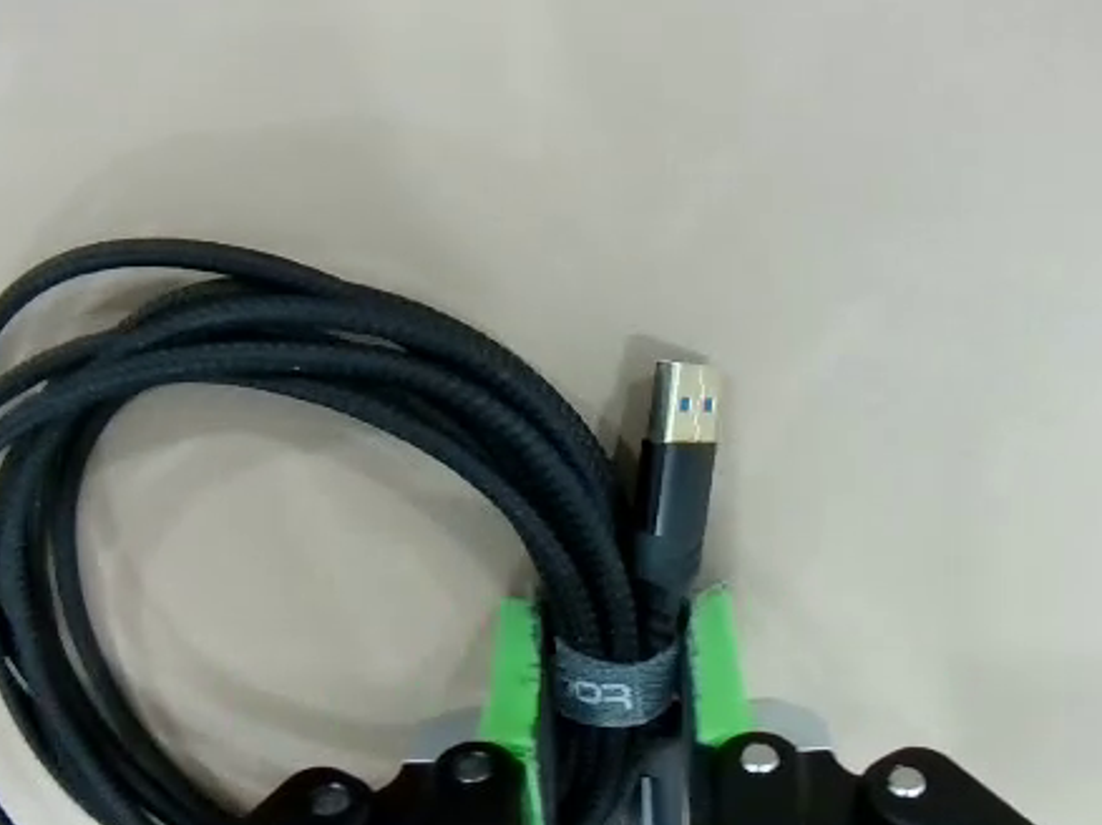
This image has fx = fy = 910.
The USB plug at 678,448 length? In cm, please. 3.4 centimetres
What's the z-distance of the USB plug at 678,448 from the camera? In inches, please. 5.2 inches
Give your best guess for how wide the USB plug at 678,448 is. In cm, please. 1.1 centimetres
